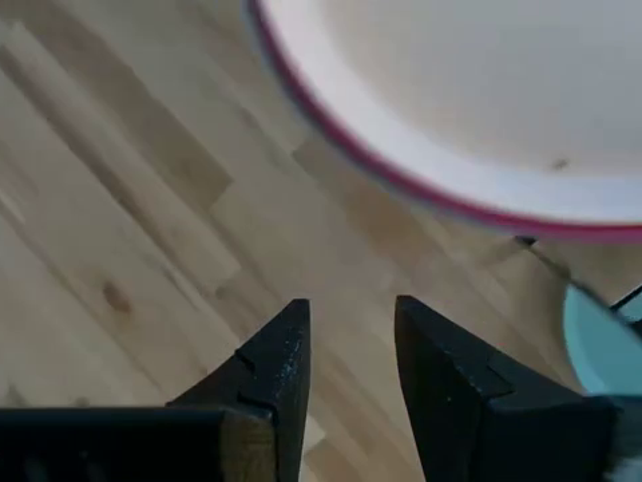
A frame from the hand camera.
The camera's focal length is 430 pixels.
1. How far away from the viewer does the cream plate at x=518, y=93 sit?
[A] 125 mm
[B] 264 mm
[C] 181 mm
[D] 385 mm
A
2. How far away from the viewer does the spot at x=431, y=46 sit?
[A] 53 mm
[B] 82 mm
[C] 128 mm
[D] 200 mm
C
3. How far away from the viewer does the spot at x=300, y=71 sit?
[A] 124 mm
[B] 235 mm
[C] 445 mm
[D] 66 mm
A
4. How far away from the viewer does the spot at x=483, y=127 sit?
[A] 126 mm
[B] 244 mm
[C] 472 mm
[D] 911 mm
A
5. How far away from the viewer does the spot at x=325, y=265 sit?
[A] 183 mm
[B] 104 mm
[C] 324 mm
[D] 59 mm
C
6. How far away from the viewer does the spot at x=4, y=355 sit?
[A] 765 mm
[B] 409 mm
B
